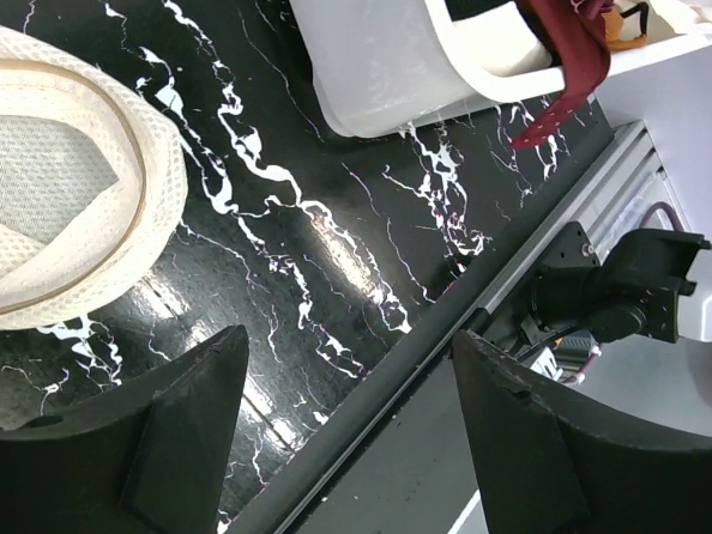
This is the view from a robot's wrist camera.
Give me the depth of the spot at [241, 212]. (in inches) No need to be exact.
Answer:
The spot at [241, 212] is at a depth of 13 in.
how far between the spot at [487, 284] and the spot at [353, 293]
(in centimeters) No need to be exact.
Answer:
Straight-line distance, the spot at [487, 284] to the spot at [353, 293]: 16 cm.
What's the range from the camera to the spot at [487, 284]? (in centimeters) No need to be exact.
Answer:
The spot at [487, 284] is at a depth of 47 cm.
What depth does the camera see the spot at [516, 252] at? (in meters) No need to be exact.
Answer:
Looking through the camera, the spot at [516, 252] is about 0.50 m away.
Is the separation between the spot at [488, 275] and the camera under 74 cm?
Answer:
yes
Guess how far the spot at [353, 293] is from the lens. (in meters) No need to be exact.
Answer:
The distance between the lens and the spot at [353, 293] is 0.38 m.
